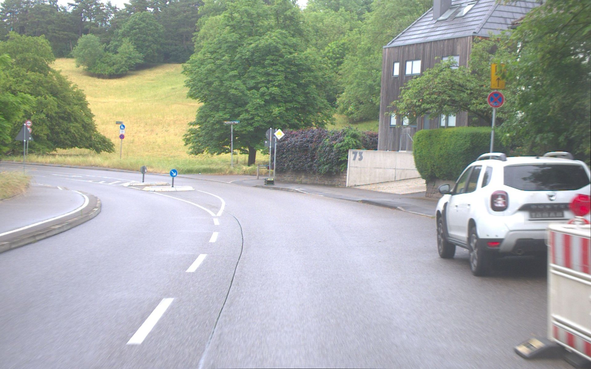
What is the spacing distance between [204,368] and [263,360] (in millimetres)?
548

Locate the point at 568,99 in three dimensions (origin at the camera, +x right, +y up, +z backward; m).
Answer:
(5.99, 1.75, -22.97)

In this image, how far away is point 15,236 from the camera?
19.3 m

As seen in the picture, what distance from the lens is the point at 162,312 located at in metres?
10.7

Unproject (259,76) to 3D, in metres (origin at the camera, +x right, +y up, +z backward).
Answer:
(-2.56, 7.76, -78.72)

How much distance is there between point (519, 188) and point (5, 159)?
26.8m

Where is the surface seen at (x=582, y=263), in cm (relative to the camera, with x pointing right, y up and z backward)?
(212, -61, -773)

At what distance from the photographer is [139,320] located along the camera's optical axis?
33.4ft

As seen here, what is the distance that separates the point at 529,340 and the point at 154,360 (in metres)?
3.33

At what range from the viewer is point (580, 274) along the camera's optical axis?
771 centimetres

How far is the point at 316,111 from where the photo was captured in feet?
262

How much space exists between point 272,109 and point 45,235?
188ft

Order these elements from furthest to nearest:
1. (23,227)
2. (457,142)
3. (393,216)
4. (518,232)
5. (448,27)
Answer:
(448,27) > (457,142) > (393,216) > (23,227) > (518,232)

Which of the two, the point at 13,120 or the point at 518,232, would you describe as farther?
the point at 13,120

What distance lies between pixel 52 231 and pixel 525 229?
35.6ft

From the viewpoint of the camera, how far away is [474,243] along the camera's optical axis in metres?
15.2

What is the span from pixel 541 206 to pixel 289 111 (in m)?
64.3

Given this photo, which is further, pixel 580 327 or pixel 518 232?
pixel 518 232

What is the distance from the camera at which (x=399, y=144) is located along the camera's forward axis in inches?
2384

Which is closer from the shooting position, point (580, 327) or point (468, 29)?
point (580, 327)

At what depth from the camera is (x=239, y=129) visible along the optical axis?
77.9m

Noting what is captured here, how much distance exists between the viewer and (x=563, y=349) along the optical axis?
820cm

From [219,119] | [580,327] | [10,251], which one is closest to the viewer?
[580,327]
